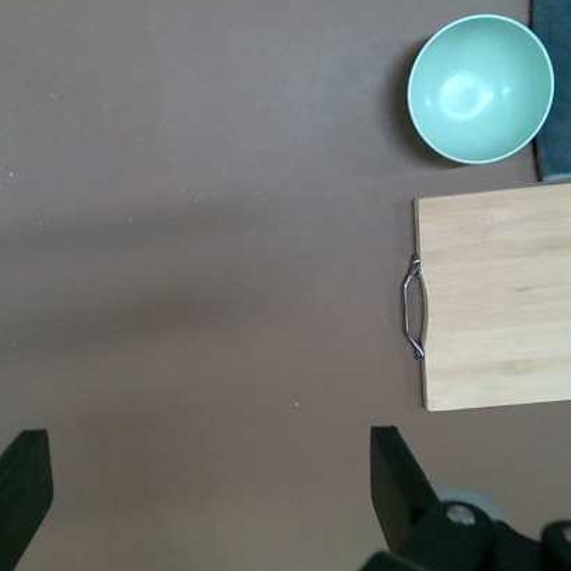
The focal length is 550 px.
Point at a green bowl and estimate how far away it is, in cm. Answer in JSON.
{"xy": [480, 87], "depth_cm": 53.2}
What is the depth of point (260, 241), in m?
0.578
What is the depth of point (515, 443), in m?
0.606
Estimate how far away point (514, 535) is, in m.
0.107
